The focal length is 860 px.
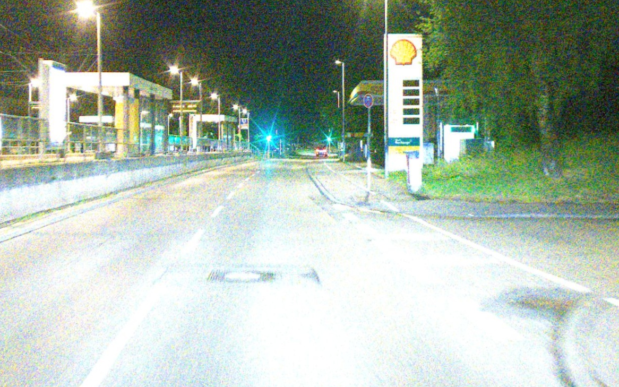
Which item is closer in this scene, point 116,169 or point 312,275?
point 312,275

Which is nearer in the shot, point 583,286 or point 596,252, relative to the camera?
point 583,286

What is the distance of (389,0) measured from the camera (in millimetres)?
33876

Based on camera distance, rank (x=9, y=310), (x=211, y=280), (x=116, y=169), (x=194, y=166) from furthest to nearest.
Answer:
1. (x=194, y=166)
2. (x=116, y=169)
3. (x=211, y=280)
4. (x=9, y=310)

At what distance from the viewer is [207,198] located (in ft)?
77.0

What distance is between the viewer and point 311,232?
15.1 meters

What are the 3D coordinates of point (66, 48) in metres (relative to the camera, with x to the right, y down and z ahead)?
(-11.68, -6.62, 40.48)

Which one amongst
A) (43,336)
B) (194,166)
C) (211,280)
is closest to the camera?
(43,336)

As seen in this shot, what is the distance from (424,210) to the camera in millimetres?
20705

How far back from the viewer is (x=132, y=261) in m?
11.1

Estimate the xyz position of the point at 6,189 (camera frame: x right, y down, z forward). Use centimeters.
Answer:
(-535, -7, 1499)

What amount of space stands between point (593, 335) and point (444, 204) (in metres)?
14.7

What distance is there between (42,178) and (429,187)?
11.6 metres

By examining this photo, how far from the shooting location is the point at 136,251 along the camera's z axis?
1205 cm

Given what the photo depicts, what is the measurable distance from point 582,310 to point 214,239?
283 inches

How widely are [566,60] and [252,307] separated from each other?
1762cm

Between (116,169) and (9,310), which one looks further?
(116,169)

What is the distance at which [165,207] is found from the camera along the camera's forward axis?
20.1 metres

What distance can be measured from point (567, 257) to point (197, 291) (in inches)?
215

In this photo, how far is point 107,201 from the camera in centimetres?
2142

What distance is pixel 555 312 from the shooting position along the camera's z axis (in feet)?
25.3

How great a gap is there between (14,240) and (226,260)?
12.4ft

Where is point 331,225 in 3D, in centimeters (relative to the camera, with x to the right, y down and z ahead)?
(40, 59, 1646)
